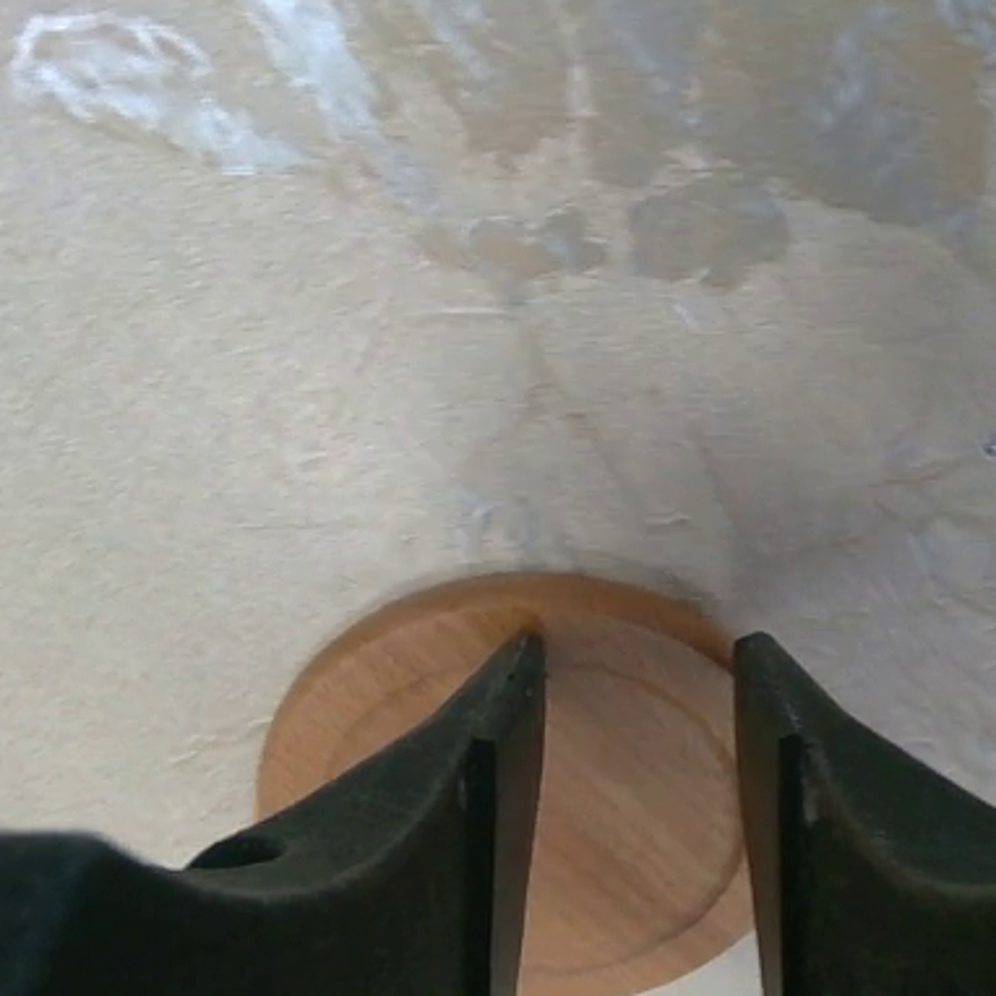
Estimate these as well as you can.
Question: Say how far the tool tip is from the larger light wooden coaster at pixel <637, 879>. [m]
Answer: 0.052 m.

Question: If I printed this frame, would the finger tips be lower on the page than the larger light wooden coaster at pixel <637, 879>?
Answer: No.

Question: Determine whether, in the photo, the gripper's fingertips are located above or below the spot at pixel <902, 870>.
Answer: Above.

